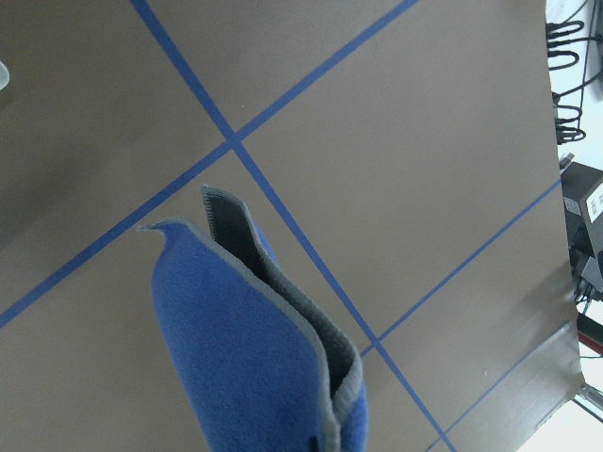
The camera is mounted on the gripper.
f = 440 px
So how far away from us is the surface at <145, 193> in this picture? about 15.5 inches
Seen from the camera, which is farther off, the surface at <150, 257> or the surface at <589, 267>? the surface at <589, 267>
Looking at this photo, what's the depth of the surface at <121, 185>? about 15.0 inches
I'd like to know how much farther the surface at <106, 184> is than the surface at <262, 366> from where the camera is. about 7.5 inches
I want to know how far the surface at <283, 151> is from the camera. about 17.4 inches
